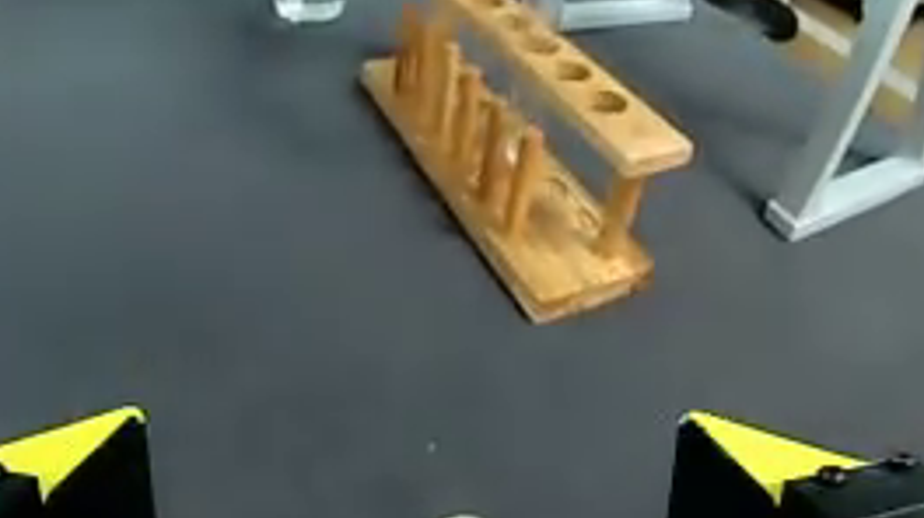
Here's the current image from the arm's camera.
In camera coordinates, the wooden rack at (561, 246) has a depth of 35.2 centimetres.
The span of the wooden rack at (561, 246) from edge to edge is 10.5 centimetres.
